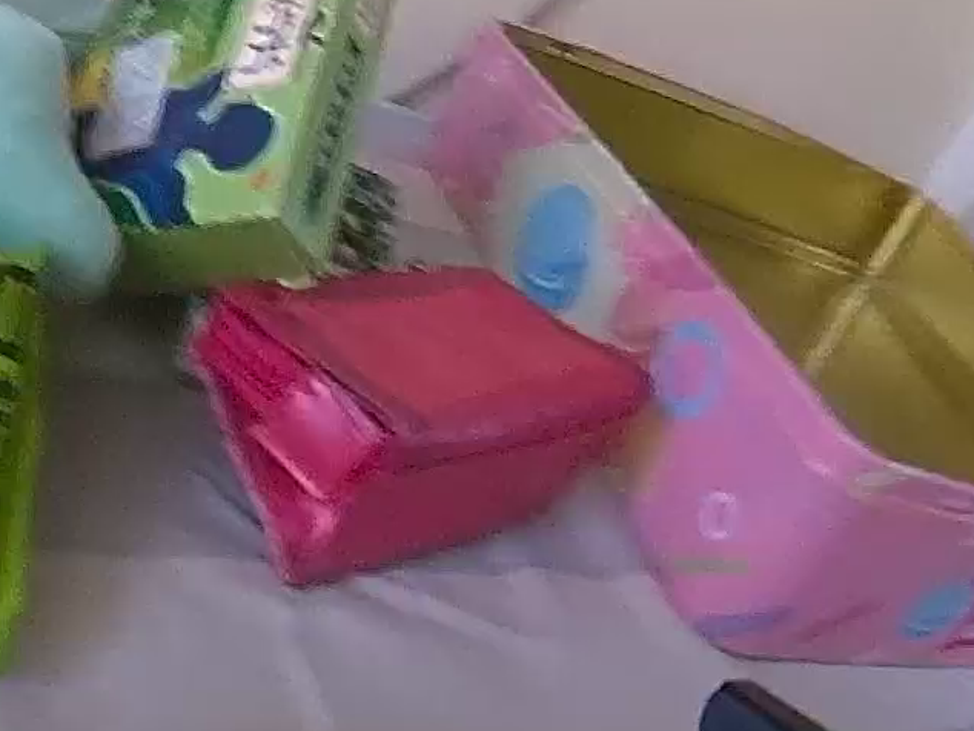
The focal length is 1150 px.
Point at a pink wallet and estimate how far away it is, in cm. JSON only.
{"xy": [410, 410], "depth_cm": 24.0}
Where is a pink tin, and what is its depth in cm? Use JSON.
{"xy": [785, 264], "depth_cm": 59.2}
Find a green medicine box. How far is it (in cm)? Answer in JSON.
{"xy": [231, 63], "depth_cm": 28.0}
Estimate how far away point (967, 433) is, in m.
0.523
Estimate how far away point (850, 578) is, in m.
0.266
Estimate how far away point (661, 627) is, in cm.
28.7
